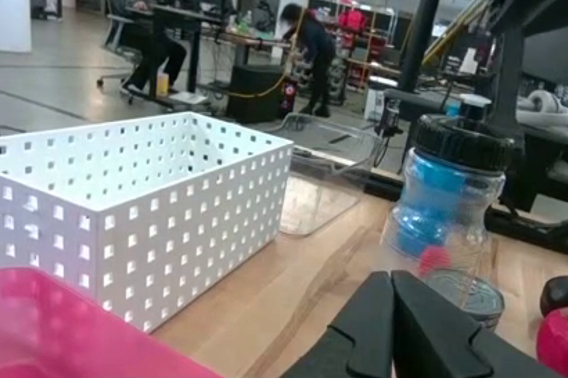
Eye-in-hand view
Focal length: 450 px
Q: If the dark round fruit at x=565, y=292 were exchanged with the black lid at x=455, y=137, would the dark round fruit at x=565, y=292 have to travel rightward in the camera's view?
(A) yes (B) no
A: B
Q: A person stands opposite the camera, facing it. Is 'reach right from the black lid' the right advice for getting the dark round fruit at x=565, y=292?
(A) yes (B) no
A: B
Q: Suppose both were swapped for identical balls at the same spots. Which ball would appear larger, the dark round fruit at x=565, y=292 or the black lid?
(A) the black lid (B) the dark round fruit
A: A
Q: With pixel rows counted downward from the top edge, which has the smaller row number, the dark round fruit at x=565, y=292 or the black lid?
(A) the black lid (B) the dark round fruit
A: A
